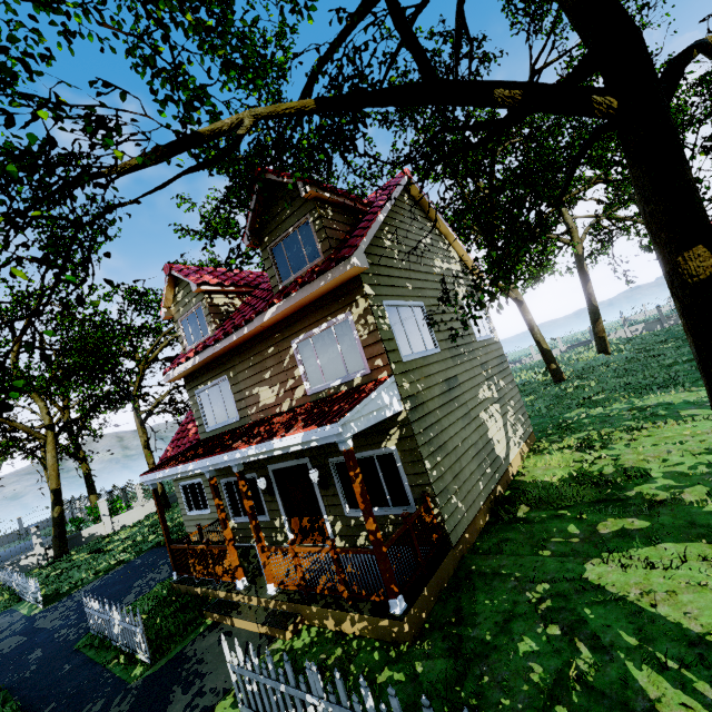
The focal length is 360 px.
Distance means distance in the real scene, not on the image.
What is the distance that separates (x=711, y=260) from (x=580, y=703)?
451 cm

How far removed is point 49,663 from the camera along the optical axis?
867 centimetres

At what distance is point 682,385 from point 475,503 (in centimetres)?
1177

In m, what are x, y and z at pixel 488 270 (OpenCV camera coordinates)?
(2.18, -1.40, 5.84)

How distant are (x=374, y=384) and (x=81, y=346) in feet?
79.6

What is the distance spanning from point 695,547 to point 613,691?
2.95 meters

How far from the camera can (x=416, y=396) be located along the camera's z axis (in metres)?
7.61

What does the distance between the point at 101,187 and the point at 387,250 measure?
5692 mm

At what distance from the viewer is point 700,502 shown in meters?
6.29

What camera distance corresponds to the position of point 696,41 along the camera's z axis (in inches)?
169

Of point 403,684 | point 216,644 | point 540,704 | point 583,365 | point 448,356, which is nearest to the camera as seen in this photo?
point 540,704

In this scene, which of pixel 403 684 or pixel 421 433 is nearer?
pixel 403 684

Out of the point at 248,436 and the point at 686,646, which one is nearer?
the point at 686,646

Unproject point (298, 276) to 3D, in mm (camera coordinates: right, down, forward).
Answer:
(-1343, -1864, 8344)

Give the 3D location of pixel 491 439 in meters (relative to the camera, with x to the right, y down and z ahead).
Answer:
(3.78, 2.35, 9.95)

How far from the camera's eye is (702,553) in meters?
5.19

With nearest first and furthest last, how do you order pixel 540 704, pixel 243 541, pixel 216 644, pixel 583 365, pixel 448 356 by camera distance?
pixel 540 704 < pixel 216 644 < pixel 448 356 < pixel 243 541 < pixel 583 365

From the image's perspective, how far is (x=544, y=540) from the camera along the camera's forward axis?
6805 mm

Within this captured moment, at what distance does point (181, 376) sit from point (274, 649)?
8368 millimetres

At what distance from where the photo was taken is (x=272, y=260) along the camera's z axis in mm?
8867

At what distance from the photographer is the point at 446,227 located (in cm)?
1206

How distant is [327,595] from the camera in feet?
21.7
